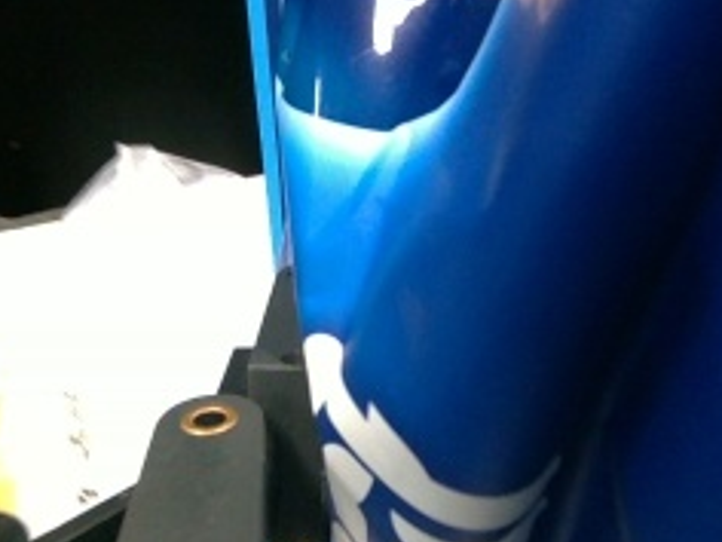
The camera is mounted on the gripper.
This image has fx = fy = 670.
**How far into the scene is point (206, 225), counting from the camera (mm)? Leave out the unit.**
459

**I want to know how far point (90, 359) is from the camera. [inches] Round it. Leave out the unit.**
17

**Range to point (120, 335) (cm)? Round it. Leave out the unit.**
44

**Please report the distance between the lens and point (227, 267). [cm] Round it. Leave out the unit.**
50

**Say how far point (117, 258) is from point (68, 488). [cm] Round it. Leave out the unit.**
17

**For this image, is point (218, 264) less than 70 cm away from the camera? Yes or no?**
yes

